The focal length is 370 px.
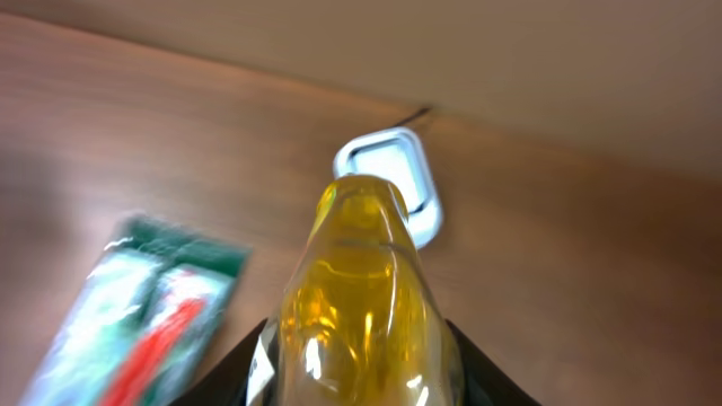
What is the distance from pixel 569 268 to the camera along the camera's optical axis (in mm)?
446

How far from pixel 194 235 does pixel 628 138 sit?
1.796 feet

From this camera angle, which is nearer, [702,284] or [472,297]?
[472,297]

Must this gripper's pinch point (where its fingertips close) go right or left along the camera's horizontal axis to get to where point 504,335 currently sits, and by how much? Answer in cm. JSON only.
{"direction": "right", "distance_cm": 16.5}

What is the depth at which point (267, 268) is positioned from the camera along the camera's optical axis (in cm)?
40.6

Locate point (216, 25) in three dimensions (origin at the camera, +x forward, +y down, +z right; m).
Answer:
(0.443, -0.216, -0.172)

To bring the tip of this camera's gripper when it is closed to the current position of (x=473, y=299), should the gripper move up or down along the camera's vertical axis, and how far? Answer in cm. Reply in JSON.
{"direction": "down", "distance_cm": 7.6}

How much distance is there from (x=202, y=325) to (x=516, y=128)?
1.488 ft

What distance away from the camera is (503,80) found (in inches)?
16.71

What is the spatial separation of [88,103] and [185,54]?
0.137m

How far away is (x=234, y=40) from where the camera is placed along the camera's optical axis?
1.509 feet

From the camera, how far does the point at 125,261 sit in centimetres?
38.1

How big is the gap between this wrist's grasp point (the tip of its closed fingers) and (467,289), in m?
0.358

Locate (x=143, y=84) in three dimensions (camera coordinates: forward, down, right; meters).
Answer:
(0.478, -0.156, -0.281)

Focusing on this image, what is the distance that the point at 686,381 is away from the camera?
410 mm

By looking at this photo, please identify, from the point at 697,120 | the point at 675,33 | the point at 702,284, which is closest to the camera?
the point at 675,33

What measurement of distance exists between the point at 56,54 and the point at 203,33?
8.10 inches

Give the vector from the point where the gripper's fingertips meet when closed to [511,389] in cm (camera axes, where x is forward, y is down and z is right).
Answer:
(-3.5, -0.4, 2.6)

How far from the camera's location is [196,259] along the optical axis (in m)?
0.393

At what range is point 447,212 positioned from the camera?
45.7cm

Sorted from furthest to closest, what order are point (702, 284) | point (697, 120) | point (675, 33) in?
point (702, 284) → point (697, 120) → point (675, 33)

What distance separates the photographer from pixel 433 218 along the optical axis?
386mm

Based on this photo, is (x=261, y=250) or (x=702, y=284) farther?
(x=702, y=284)

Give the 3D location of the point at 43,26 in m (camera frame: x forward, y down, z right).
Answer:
(0.494, -0.240, -0.428)

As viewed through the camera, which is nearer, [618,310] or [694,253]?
[618,310]

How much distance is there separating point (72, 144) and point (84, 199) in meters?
0.076

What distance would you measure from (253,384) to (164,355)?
13.38 inches
